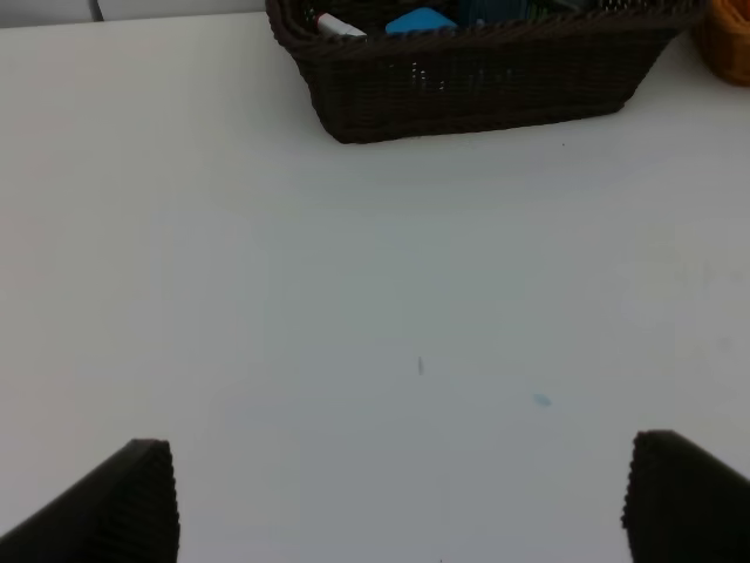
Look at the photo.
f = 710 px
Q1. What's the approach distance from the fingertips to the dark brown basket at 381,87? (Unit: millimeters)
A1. Roughly 375 mm.

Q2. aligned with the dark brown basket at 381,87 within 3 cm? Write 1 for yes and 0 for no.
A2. 1

